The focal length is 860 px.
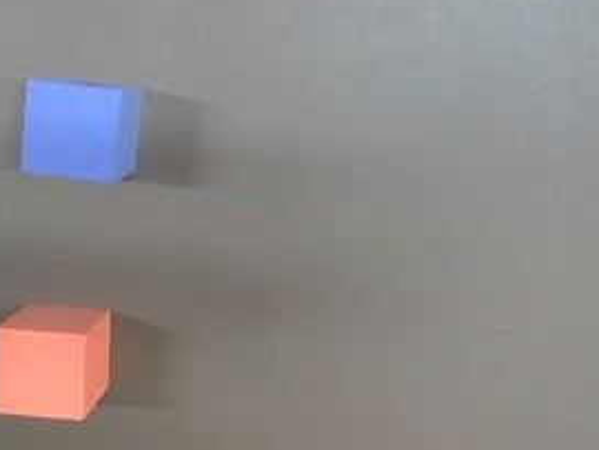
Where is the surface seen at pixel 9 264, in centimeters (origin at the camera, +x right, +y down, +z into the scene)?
(-20.9, 2.8, 63.2)

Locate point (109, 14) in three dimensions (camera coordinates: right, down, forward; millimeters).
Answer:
(-130, -145, 589)

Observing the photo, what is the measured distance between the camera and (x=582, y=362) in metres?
0.619

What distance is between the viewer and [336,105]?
1.944 ft

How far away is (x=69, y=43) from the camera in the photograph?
59.5 cm

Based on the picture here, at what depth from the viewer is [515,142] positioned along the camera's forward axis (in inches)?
23.22

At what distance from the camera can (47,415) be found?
0.593m

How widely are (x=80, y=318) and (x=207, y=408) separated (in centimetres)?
11.5

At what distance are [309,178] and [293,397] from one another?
0.164 meters

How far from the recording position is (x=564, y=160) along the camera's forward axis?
0.590 metres

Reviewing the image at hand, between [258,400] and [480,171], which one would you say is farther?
[258,400]

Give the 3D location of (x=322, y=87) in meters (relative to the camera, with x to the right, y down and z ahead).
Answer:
(0.016, -0.095, 0.591)

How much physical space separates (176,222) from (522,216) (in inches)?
9.66

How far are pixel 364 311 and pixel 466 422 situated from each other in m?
0.114

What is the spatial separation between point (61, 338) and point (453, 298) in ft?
0.892

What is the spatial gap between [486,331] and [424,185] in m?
0.117

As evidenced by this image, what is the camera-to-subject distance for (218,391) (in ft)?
2.109

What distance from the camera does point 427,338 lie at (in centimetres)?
62.4

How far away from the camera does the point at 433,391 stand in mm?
632
